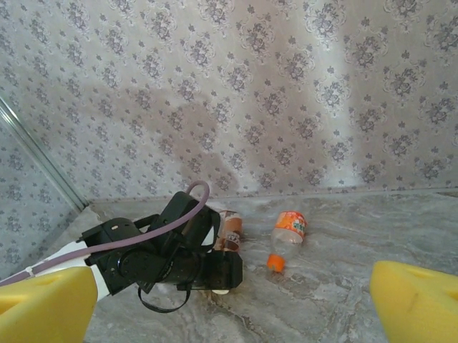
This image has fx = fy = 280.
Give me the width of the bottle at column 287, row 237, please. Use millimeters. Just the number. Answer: 55
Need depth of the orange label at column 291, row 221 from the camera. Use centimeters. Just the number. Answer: 53.3
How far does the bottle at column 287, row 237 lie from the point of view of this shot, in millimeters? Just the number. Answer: 516
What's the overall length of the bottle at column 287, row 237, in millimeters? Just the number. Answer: 118
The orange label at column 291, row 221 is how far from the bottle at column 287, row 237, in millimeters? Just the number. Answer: 34
